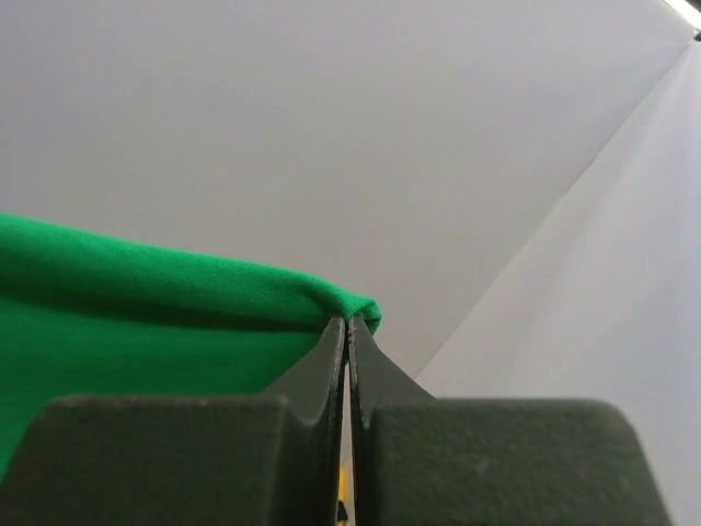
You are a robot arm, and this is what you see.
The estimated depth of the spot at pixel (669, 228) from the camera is 0.488 metres.
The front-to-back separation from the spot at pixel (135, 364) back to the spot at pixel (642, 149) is 0.425 metres.
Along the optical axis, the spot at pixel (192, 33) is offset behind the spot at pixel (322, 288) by 0.425 metres.
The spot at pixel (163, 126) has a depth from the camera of 0.623 metres.
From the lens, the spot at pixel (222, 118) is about 0.613 metres away.
